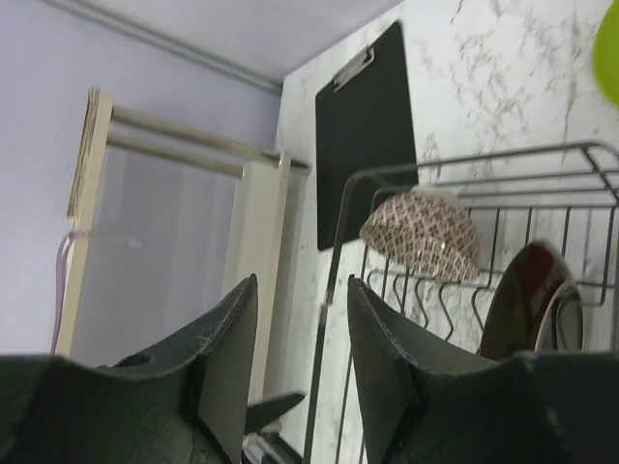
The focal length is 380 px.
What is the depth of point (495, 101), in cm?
40.1
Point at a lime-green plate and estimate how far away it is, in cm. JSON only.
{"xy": [603, 77], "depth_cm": 30.7}
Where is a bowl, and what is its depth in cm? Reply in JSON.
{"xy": [422, 227], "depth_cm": 31.1}
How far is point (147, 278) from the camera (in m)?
0.740
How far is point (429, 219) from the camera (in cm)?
31.4
